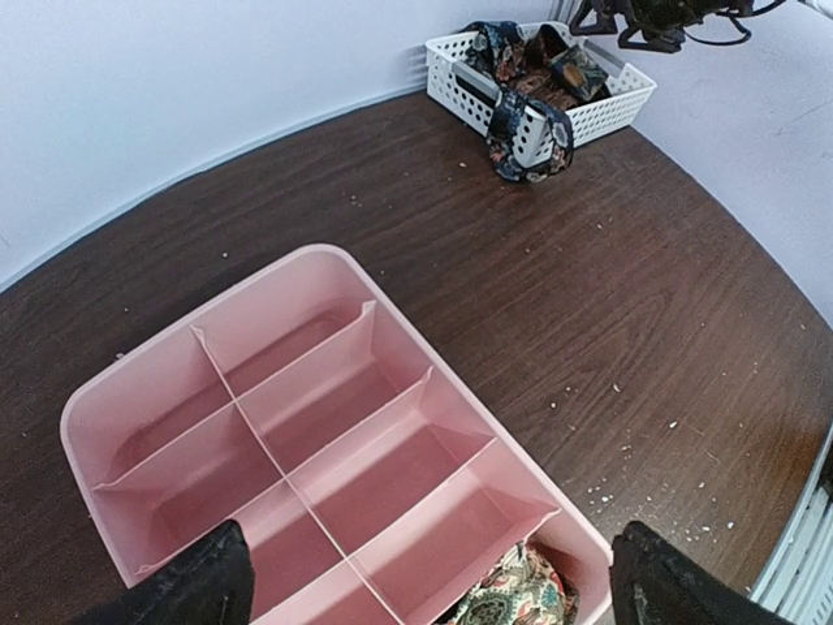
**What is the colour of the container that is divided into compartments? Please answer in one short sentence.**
The divided container is pink.

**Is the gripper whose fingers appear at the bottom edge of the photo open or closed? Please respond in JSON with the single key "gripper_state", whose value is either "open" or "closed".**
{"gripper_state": "open"}

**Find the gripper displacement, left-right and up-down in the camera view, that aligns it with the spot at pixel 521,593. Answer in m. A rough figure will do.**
0.05 right / 0.14 down

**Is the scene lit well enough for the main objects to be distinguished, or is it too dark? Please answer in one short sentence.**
The scene is lit well enough for the main objects to be distinguished.

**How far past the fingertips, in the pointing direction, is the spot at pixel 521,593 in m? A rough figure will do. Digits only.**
0.07

